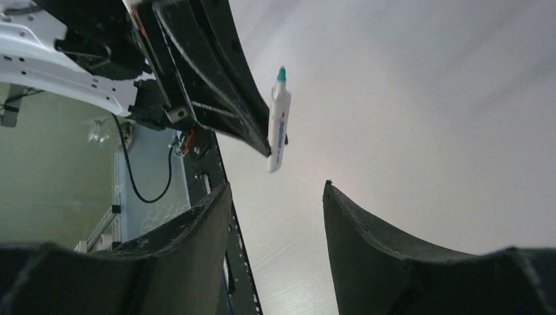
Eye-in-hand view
In which direction and by how much should the end effector translate sideways to align with the bright green cap seen at [280, 79] (m)?
Answer: right by 0.002 m
how much further does the gripper need to advance to be level with the bright green cap seen at [280, 79]
1: 0.077 m 2: 0.050 m
Answer: 2
